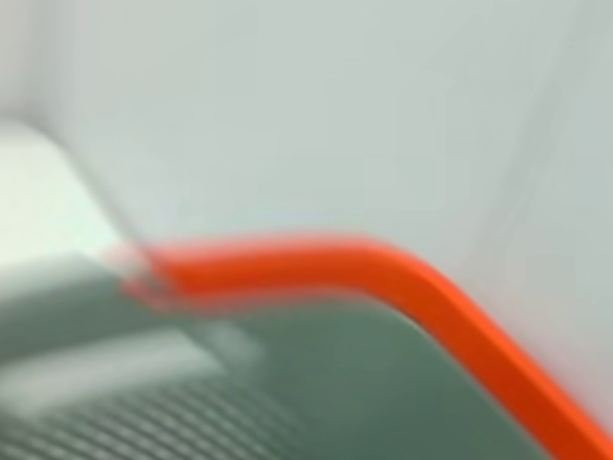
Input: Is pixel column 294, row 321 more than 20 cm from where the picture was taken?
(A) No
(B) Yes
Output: B
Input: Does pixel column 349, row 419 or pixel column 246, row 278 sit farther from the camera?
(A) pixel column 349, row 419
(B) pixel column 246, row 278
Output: A
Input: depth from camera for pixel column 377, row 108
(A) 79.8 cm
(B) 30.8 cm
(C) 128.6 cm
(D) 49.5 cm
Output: D
